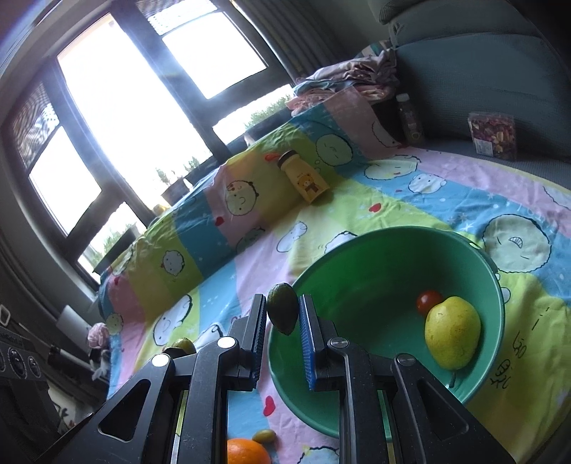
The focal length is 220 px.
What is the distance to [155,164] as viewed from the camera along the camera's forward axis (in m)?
1.090

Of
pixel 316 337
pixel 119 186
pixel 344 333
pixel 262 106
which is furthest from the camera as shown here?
pixel 262 106

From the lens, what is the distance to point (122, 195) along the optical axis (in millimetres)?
959

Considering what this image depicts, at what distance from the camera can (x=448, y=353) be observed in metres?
0.122

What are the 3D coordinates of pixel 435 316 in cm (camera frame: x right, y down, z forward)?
(12.7, 6.0, 14.5)

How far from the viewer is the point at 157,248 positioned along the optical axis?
569 mm

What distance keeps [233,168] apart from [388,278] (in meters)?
0.468

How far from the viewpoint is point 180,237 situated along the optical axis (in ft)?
1.865

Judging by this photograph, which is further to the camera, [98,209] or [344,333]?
[98,209]

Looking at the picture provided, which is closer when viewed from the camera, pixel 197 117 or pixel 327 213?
pixel 327 213

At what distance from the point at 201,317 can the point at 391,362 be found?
436mm

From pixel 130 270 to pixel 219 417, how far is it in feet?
2.293

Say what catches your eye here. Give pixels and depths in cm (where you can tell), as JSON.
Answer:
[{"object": "green bowl", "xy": [478, 257]}, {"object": "pear", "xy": [451, 332], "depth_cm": 12.3}, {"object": "orange", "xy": [248, 452]}, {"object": "dark avocado", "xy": [283, 308], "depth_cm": 11.7}, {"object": "small tomato", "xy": [429, 302], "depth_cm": 17.9}]

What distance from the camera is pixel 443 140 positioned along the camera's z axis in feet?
1.491

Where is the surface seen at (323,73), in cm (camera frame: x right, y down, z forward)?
(14.5, -63.5, 62.7)

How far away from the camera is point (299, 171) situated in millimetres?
505

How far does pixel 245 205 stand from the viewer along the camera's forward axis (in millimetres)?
558

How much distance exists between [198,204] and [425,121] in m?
0.703
